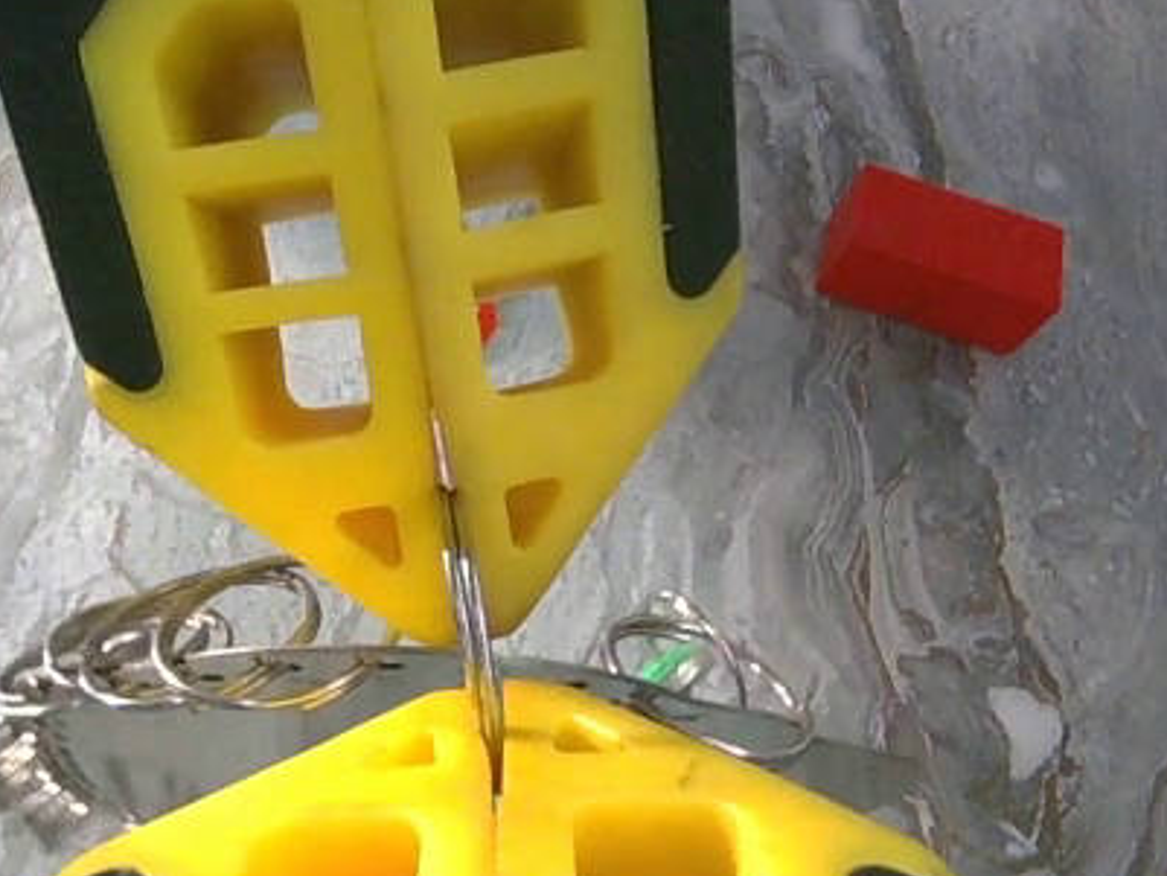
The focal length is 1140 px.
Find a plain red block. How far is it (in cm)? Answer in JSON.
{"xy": [944, 260], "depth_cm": 31.0}
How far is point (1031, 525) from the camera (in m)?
0.307
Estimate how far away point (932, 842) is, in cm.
26.3
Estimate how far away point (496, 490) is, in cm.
9.1
